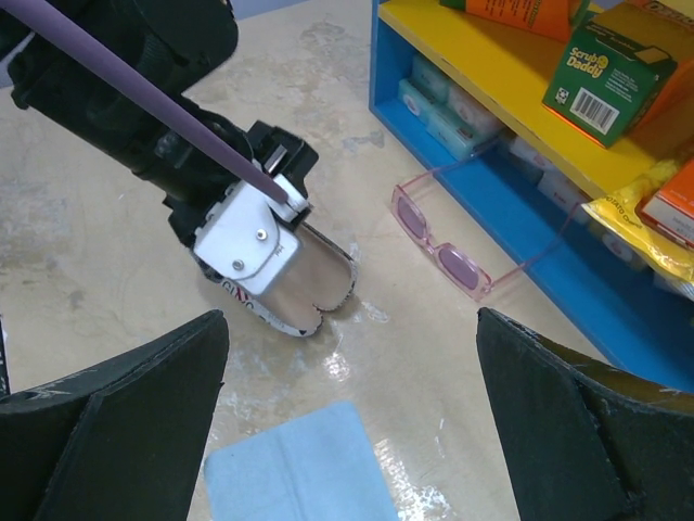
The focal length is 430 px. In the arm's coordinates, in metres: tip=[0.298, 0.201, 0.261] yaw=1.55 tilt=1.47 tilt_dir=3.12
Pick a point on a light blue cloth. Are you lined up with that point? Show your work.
Light blue cloth: pixel (311, 469)
Going straight down, the gripper lands at: (352, 454)
Gap right in the picture ≈ -0.033 m
Gap up in the picture ≈ -0.012 m
Picture right, in the arm's axes = (cos(yaw), sin(yaw)) = (cos(1.55), sin(1.55)) = (0.021, 1.000)
Picture up, in the arm's axes = (-sin(yaw), cos(yaw)) = (-1.000, 0.021)
Move = gap right · picture right + gap up · picture up = -0.033 · (0.021, 1.000) + (-0.012) · (-1.000, 0.021) = (0.011, -0.033) m
New position = tip + move = (0.298, 0.201) + (0.011, -0.033) = (0.309, 0.168) m
Distance to move = √(0.011² + (-0.033)²) = 0.035 m
Lined up (within 0.02 m)? 0.035 ≥ 0.02, so no
